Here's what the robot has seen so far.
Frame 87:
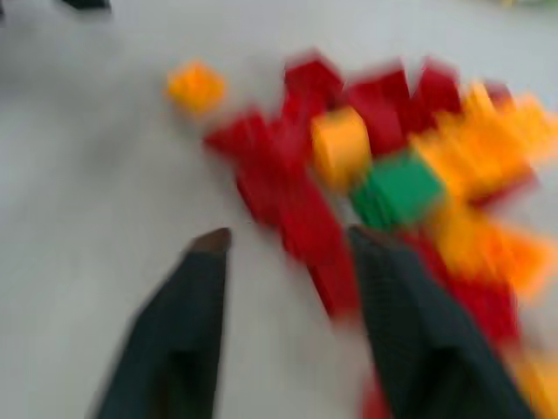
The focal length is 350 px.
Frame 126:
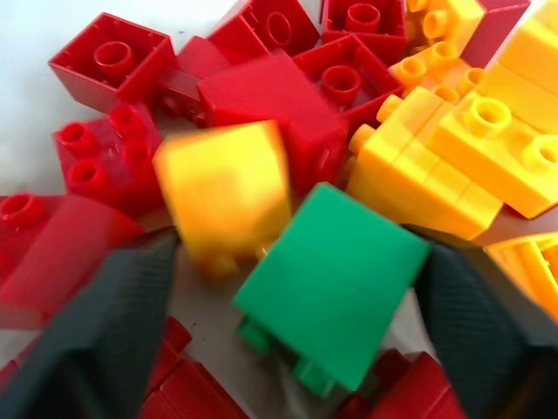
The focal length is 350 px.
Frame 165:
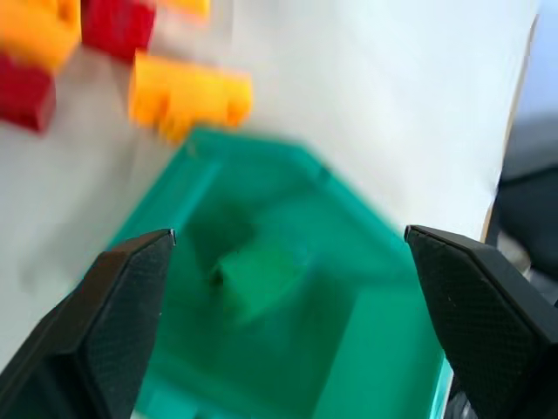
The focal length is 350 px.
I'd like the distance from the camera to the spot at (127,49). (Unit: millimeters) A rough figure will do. 175
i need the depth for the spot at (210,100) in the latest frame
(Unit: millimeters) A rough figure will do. 172
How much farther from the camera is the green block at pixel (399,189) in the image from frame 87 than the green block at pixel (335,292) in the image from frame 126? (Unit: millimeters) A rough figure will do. 86
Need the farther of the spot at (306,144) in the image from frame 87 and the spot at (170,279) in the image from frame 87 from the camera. spot at (306,144) in the image from frame 87
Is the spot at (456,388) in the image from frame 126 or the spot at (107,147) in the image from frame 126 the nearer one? spot at (456,388) in the image from frame 126
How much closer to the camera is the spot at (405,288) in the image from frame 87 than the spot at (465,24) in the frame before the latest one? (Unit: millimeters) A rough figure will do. 56
